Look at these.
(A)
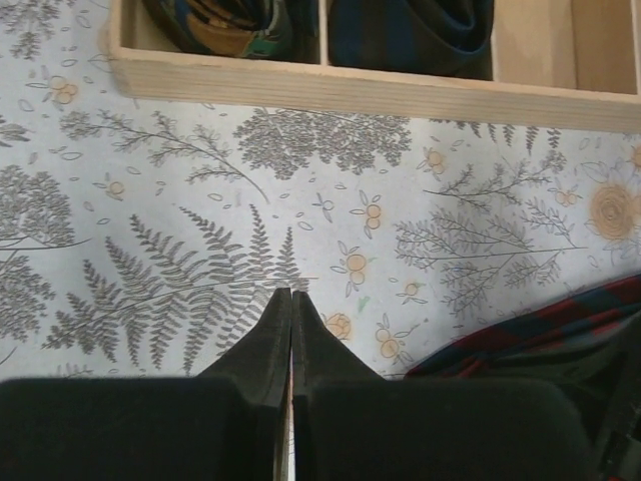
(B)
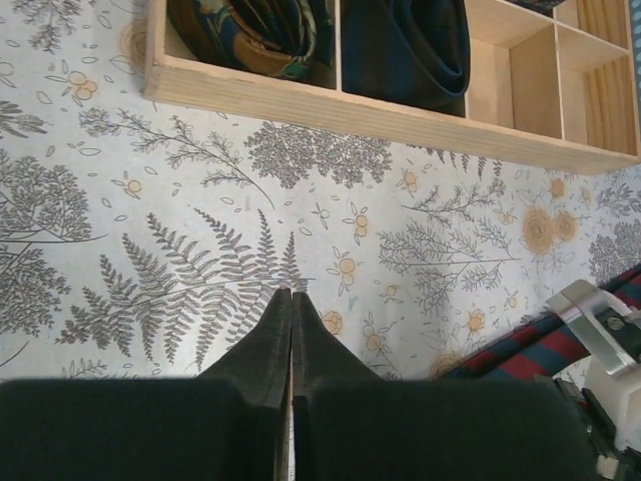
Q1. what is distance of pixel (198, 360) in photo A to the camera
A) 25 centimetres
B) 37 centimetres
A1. A) 25 centimetres

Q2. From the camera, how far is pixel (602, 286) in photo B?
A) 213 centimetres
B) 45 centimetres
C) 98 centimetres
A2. B) 45 centimetres

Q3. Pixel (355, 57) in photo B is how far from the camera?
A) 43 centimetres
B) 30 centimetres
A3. B) 30 centimetres

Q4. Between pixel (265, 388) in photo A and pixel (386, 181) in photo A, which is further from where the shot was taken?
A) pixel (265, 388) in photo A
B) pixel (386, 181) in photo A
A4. B) pixel (386, 181) in photo A

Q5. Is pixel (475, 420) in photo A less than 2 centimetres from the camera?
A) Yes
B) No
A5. B) No

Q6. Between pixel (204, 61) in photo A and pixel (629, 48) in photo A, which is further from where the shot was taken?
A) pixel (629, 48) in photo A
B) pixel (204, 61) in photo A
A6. A) pixel (629, 48) in photo A

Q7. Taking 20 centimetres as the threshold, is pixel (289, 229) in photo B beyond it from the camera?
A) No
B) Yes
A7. B) Yes

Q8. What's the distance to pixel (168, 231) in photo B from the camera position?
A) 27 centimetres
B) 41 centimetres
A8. A) 27 centimetres

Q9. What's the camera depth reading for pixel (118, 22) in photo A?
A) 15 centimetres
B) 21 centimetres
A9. B) 21 centimetres

